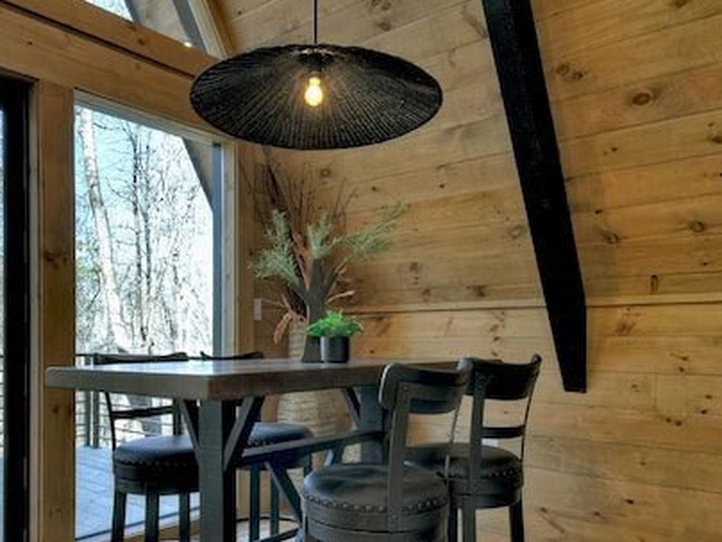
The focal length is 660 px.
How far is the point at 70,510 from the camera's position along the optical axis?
9.20 ft

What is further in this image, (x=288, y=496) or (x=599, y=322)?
(x=599, y=322)

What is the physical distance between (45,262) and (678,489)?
3045 mm

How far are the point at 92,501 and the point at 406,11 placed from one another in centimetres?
287

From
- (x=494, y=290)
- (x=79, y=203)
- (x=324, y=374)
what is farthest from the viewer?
(x=494, y=290)

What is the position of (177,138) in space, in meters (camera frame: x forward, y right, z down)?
(3.63, -1.02, -0.73)

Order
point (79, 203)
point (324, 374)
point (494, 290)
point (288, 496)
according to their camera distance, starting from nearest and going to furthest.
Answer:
point (324, 374)
point (288, 496)
point (79, 203)
point (494, 290)

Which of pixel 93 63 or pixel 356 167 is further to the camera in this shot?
pixel 356 167

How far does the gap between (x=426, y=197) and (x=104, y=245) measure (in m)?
1.68

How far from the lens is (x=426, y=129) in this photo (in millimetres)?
3398

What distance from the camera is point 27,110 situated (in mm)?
2860

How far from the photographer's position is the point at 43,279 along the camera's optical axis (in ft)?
9.12

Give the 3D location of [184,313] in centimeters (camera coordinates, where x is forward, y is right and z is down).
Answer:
(361, -99, 24)

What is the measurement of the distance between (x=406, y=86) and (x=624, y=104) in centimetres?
115

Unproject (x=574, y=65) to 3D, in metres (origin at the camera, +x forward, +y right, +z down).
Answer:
(2.87, 0.87, -0.84)

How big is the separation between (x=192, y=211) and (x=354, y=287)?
1.12m

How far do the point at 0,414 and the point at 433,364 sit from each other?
188 centimetres

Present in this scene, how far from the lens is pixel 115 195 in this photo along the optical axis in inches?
128

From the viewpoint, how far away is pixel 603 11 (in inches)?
107

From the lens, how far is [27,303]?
9.20ft

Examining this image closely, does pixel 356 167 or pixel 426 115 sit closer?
pixel 426 115

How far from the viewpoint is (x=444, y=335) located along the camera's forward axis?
384 cm

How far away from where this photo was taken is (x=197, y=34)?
379 centimetres
